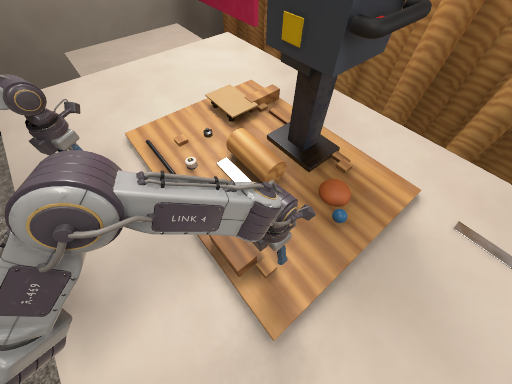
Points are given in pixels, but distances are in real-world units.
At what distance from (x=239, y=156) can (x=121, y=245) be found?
1.425ft

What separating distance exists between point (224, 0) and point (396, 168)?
64.35 inches

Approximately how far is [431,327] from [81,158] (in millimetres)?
742

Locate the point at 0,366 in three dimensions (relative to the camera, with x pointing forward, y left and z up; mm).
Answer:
(245, 280, -191)

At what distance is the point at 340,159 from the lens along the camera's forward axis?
2.551ft

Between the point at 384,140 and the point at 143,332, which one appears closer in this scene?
the point at 143,332

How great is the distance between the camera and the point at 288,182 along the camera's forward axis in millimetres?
737

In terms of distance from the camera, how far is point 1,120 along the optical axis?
96.3cm

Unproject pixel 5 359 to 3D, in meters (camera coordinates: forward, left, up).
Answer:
(0.250, 0.280, -0.187)

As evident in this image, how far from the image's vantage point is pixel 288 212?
35.9 centimetres

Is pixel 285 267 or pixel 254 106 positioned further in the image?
pixel 254 106

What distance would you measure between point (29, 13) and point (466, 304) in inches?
118.91

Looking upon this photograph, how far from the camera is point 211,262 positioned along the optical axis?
1.998 ft

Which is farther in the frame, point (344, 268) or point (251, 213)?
point (344, 268)

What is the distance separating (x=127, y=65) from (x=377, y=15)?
4.253 ft

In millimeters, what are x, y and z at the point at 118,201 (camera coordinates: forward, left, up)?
(217, 134, -9)

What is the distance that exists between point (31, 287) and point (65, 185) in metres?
0.137

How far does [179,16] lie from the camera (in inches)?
92.64

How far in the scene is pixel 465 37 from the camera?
107.4 cm

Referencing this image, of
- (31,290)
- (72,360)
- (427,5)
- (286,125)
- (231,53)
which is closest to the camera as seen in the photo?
(31,290)

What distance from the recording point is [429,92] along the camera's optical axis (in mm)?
1299

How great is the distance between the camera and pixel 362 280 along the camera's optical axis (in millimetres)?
582

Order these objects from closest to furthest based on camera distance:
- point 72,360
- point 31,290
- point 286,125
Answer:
point 31,290 → point 72,360 → point 286,125
